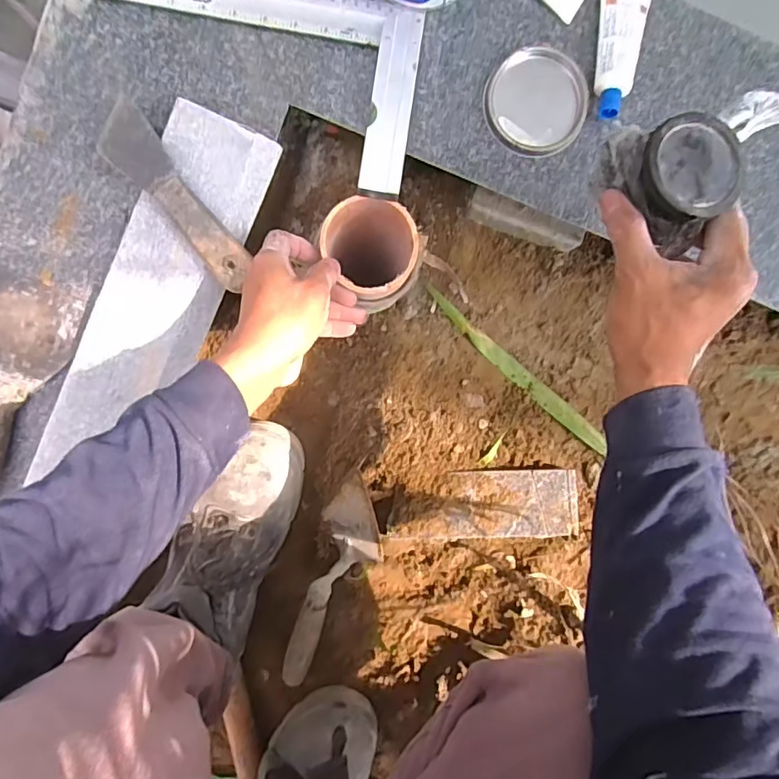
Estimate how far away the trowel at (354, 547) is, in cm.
53.9
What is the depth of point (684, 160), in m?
0.310
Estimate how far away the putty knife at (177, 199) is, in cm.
42.0
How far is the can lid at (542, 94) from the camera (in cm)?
44.8
